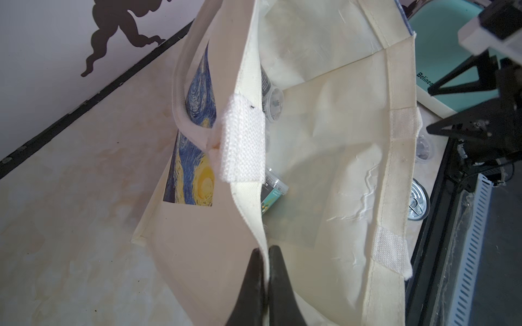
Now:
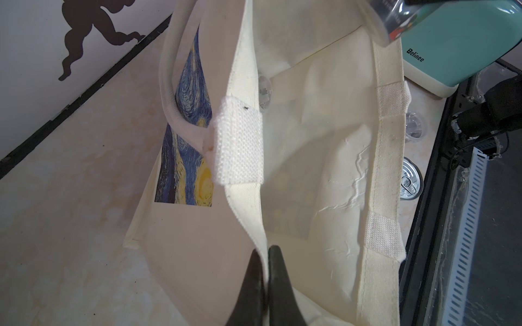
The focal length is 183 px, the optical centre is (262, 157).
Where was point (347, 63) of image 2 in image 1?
[364, 84]
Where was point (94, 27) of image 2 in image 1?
[119, 28]
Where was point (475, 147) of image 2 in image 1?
[480, 173]
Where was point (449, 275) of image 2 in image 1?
[451, 300]
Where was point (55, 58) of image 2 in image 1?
[80, 55]
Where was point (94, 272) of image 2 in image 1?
[99, 268]
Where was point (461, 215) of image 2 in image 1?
[465, 240]
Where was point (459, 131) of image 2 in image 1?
[465, 156]
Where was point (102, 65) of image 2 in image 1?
[122, 64]
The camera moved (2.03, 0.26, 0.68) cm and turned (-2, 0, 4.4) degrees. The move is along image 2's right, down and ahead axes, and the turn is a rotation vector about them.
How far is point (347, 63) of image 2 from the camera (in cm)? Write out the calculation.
In image 1: (364, 84)
Lens distortion: small, but non-square pixels can throw off triangulation
Depth by eye ≈ 25.4 cm
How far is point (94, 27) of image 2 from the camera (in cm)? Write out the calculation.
In image 1: (119, 28)
Lens distortion: small, but non-square pixels can throw off triangulation
Depth by eye ≈ 37.1 cm
